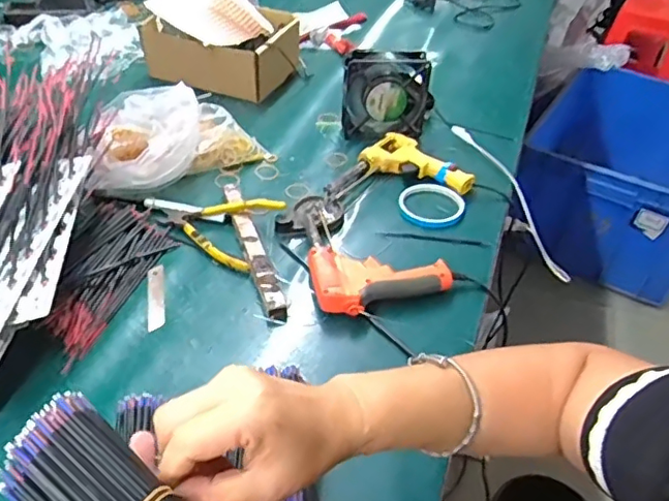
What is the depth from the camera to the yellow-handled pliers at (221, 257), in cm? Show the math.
Opposite edges: (145, 207), (286, 207)
Real size across the view ≈ 17.1 cm
Size in the image = 286 - 145 = 141 px
Focal length ≈ 590 px
Depth = focal length * real size / size in the image = 590 * 17.1 / 141 = 71.6 cm
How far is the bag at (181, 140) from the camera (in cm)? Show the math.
Opposite edges: (88, 185), (254, 138)
Real size across the view ≈ 23.2 cm
Size in the image = sqrt((254 - 88)^2 + (185 - 138)^2) = 173 px
Depth = focal length * real size / size in the image = 590 * 23.2 / 173 = 79.1 cm
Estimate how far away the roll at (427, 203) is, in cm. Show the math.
Opposite edges: (398, 206), (466, 206)
Real size across the view ≈ 9.0 cm
Size in the image = 466 - 398 = 68 px
Depth = focal length * real size / size in the image = 590 * 9.0 / 68 = 78.1 cm
